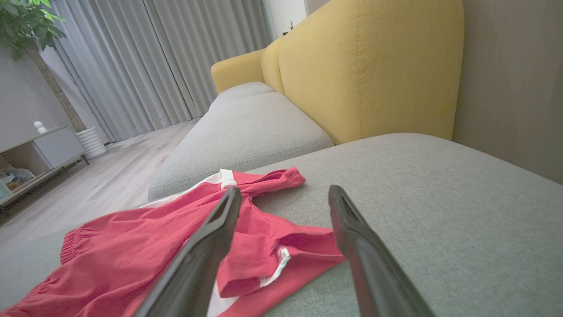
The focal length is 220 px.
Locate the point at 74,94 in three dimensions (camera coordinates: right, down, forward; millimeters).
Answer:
(-2924, -1152, 2924)

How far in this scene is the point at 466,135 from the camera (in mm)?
581

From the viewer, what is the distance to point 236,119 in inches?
34.79

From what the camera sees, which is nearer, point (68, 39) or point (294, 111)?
point (294, 111)

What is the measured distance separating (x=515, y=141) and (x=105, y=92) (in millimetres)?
4234

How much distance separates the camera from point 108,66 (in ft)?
9.685

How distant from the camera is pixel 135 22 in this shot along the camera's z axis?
2802 mm

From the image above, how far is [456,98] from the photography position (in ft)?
1.815

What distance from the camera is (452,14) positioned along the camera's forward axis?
18.08 inches

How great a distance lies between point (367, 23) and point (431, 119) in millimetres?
299

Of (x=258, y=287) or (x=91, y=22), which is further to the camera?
(x=91, y=22)

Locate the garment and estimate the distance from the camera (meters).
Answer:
[145,247], 0.212 meters

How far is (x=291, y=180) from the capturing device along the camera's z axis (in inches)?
11.82

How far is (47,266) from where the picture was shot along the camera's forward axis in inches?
11.50

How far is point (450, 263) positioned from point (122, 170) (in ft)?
7.885

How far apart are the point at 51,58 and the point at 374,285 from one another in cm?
432.3

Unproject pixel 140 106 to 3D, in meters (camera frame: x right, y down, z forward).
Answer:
(-2.161, -1.066, 3.256)

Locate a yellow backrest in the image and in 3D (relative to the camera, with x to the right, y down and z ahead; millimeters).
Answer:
(374, 75), at (214, -235, 499)
